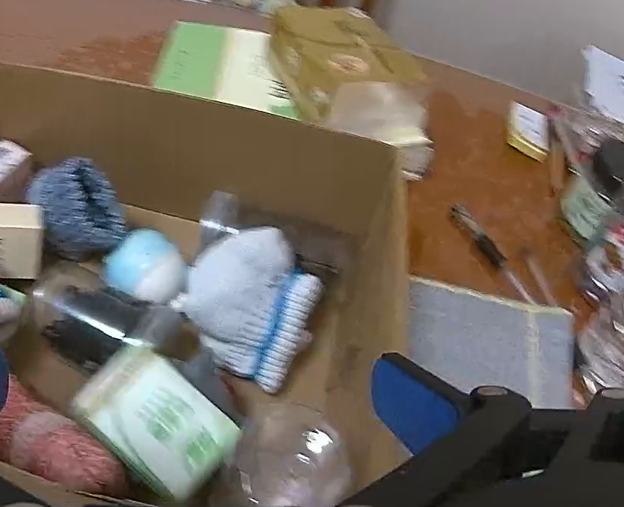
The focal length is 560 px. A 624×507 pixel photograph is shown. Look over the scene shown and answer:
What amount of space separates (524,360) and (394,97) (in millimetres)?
216

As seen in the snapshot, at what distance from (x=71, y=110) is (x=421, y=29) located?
3.246 ft

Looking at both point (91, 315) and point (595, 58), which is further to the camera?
point (595, 58)

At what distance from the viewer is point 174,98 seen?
0.310 m

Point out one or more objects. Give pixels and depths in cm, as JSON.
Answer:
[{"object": "open cardboard box", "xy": [180, 131], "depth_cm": 32.7}, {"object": "pink roll", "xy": [51, 444], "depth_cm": 21.2}, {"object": "green tissue pack", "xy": [158, 425], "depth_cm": 23.4}]

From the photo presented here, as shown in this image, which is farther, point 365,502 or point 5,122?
point 5,122

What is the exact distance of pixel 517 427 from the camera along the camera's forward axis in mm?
86

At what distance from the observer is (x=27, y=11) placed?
1.734 feet

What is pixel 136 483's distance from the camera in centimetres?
23.0

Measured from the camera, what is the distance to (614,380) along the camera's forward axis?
38.2 cm

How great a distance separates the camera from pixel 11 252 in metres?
0.300

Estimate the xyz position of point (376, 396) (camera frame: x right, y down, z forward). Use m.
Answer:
(0.017, 0.035, 0.137)

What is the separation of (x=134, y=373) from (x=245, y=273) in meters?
0.082

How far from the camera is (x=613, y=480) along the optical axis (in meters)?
0.065

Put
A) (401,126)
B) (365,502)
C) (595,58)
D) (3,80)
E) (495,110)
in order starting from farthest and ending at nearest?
(595,58) > (495,110) > (401,126) > (3,80) > (365,502)

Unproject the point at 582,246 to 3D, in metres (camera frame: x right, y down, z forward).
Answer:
(0.238, -0.003, 0.454)

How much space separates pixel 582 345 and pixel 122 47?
1.623 ft

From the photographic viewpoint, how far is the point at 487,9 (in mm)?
1082
